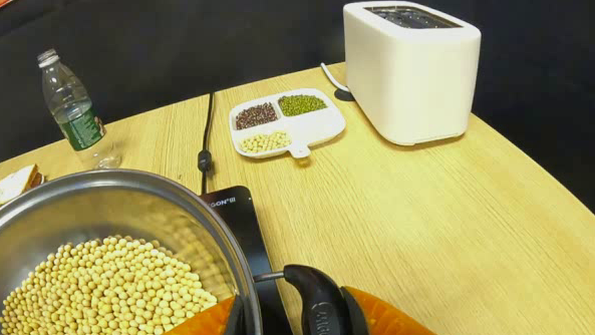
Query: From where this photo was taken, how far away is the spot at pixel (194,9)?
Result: 0.510 metres, roughly.
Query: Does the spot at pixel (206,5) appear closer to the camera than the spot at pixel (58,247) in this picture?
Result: No
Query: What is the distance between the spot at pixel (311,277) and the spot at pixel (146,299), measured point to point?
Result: My estimate is 0.128 metres.
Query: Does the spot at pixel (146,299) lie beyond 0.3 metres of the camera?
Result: No
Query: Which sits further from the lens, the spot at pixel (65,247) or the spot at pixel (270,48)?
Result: The spot at pixel (270,48), by depth.
